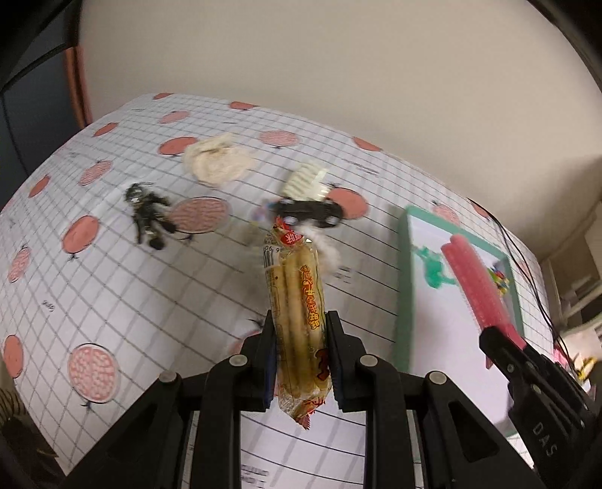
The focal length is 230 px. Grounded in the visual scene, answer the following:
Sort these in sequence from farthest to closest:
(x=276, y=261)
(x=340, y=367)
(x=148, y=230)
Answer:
1. (x=148, y=230)
2. (x=276, y=261)
3. (x=340, y=367)

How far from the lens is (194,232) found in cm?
23.6

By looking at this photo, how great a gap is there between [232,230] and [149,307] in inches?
4.75

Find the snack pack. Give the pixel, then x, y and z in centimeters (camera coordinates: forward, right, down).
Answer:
(297, 309), at (10.1, -0.1, 2.2)

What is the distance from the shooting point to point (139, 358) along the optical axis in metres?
0.155

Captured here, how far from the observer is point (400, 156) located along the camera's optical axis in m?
0.442

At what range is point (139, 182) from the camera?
0.262 meters

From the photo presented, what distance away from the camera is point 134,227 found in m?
0.224

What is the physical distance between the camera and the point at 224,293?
0.677 ft

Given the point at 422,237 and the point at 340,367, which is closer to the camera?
the point at 340,367

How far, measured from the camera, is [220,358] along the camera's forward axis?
17.4cm

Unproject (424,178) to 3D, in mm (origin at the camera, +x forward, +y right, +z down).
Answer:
(392, 247, -159)

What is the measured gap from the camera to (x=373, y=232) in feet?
0.924

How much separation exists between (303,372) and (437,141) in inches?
19.94

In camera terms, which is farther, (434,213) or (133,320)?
(434,213)

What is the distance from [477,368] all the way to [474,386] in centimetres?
2.4

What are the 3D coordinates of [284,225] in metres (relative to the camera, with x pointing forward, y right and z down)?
(0.114, -0.008, -0.017)

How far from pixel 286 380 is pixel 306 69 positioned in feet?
1.785
